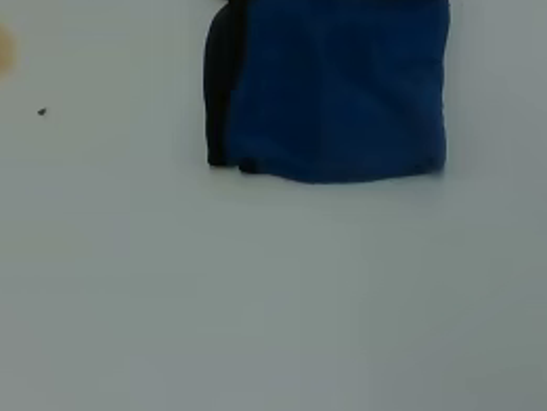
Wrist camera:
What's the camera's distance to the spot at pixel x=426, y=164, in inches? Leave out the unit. 21.9
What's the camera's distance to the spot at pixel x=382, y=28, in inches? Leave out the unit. 23.4
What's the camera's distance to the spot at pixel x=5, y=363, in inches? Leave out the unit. 20.5
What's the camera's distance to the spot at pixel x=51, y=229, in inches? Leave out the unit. 21.8
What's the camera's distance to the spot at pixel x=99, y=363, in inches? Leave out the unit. 20.4
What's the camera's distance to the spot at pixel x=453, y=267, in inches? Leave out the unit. 21.2
